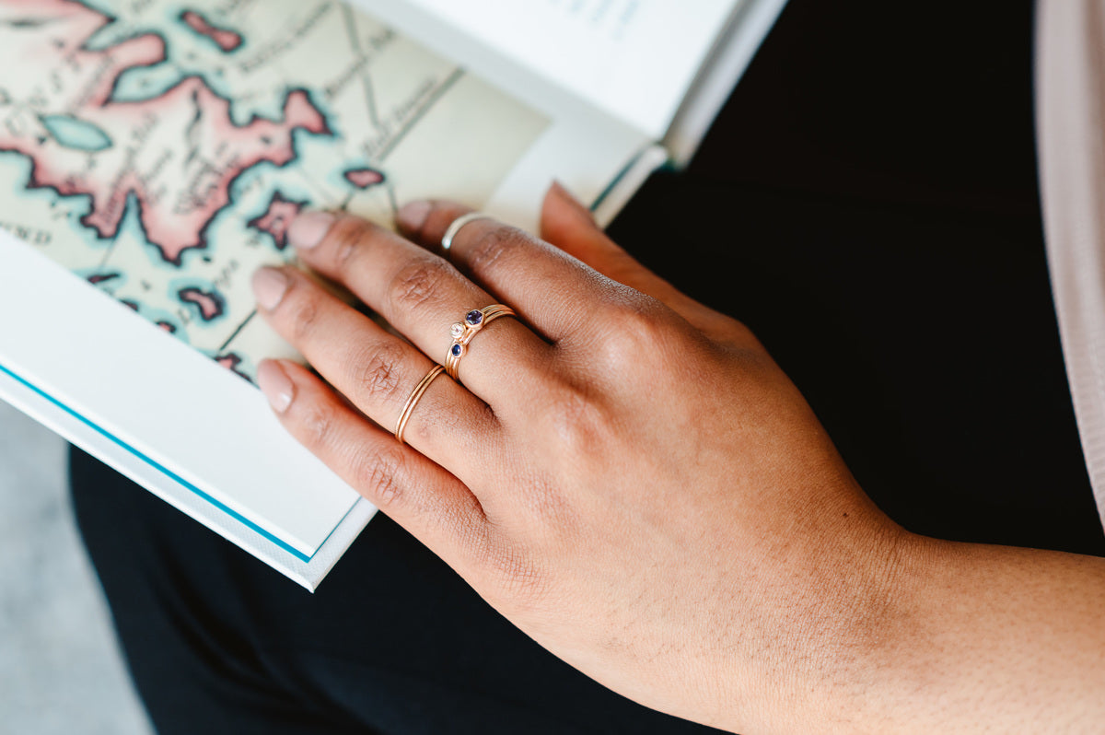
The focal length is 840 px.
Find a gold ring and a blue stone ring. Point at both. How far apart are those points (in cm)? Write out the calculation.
Gold ring: pixel (415, 400), depth ≈ 17.7 cm
Blue stone ring: pixel (469, 332), depth ≈ 17.6 cm
Gap in the image plane ≈ 1.8 cm
Depth gap = 17.7 − 17.6 = 0.1 cm
Straight-line distance = √(gap in the image plane² + depth gap²) = √(1.8² + 0.1²) = 1.8 cm
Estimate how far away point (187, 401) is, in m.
0.19
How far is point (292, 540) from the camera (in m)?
0.18
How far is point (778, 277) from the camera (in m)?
0.22
